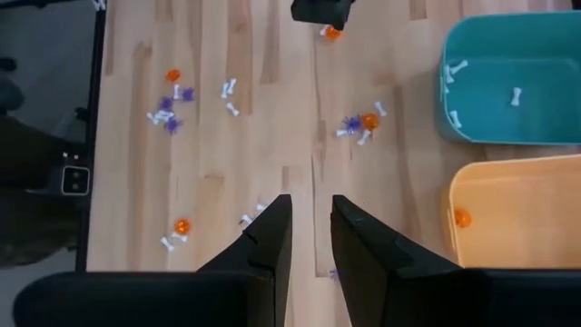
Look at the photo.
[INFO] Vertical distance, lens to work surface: 42.0 cm
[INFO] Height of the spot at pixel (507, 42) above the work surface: 3.8 cm
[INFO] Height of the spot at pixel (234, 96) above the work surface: 0.0 cm
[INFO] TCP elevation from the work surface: 30.9 cm
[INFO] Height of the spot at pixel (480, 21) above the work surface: 7.6 cm
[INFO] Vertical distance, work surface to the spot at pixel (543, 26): 6.3 cm
